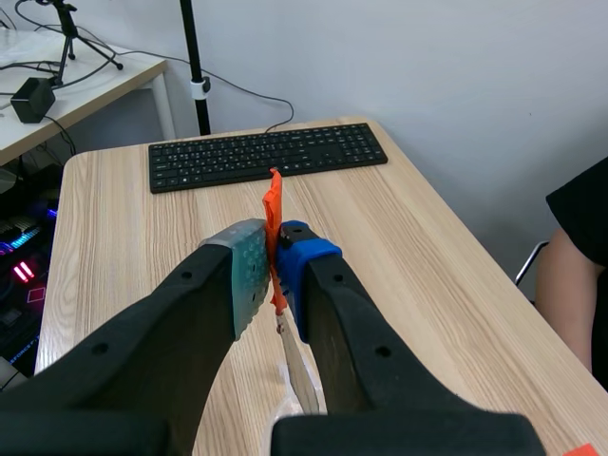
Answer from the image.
Going straight from the black keyboard seen at (266, 157) to the spot at (414, 19) covers 14 inches.
From the lens, the spot at (414, 19) is about 26 inches away.
A string stretched from the spot at (546, 46) to the spot at (182, 108) would measure 34 inches.
In this image, the depth of the black keyboard seen at (266, 157) is roughly 26 inches.
Between the spot at (492, 203) and the spot at (546, 46), the one more in the foreground is the spot at (546, 46).
The nearer to the camera, of the spot at (371, 255) and the spot at (182, 108), is the spot at (371, 255).
From the viewpoint of this photo, the spot at (522, 47) is 25 inches away.
